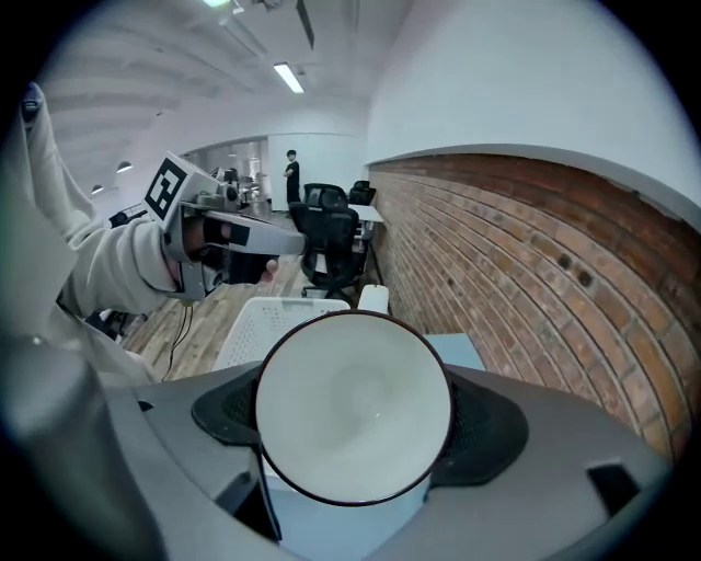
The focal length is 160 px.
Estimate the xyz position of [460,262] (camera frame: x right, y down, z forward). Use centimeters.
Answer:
(50.0, -9.0, 67.4)

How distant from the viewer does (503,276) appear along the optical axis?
44.3 cm

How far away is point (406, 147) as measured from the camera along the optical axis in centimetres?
93.2

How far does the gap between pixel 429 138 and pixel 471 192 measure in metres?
0.362

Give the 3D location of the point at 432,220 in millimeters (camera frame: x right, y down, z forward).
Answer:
(498, -378, 926)

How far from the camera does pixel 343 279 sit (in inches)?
53.40

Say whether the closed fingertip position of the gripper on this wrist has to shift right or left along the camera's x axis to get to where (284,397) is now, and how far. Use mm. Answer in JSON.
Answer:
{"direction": "left", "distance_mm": 23}

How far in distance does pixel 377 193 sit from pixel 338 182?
5.360ft

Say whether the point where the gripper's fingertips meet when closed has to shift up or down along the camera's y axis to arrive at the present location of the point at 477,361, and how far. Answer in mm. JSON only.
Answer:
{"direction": "down", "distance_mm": 240}

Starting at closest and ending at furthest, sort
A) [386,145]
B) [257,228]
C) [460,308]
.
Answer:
[257,228] < [460,308] < [386,145]

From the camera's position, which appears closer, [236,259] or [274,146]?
[236,259]

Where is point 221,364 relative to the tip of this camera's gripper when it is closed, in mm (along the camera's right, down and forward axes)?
(-248, 109, 151)

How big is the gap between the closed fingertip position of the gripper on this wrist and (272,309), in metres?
0.352

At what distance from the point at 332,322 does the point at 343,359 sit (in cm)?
1.9

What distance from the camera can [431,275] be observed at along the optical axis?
36.64 inches

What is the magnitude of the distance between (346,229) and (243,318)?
858mm

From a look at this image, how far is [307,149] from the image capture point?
10.509 feet

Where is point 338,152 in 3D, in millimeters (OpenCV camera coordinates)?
(-280, -2996, 3257)

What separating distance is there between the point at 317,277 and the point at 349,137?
369.5 cm

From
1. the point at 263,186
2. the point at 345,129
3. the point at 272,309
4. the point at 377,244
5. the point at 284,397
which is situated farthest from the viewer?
the point at 263,186

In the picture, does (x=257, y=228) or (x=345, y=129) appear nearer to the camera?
(x=257, y=228)

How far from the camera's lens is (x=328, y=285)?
4.522ft

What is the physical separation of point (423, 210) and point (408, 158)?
2.180 feet

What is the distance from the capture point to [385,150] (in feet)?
4.950

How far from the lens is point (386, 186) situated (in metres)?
2.000

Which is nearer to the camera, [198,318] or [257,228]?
[257,228]

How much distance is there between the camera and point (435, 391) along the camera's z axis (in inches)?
2.43
